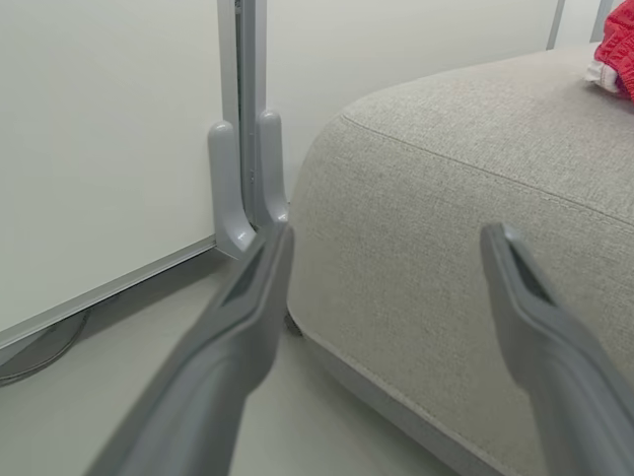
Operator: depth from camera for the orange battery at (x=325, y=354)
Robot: I'd need a view that shows the orange battery, and this one doesn't.
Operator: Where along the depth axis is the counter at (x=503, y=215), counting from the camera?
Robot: I don't see any counter in this image.
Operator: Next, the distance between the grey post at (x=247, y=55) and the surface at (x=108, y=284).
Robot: 32.6 cm.
